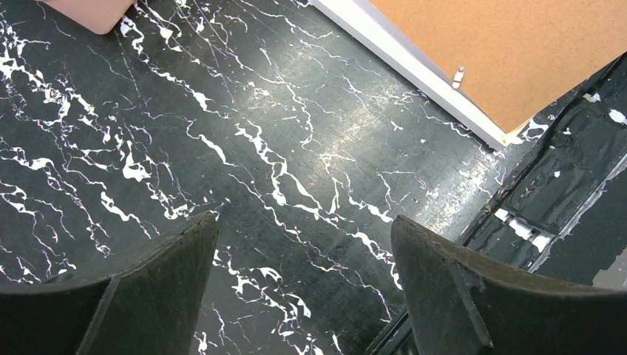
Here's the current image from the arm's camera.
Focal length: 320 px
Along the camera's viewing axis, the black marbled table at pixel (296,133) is 39cm out.
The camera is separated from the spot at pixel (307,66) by 39cm.
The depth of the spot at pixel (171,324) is 10cm.
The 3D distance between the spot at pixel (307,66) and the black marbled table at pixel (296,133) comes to 9cm.
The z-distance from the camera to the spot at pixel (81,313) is 6cm.
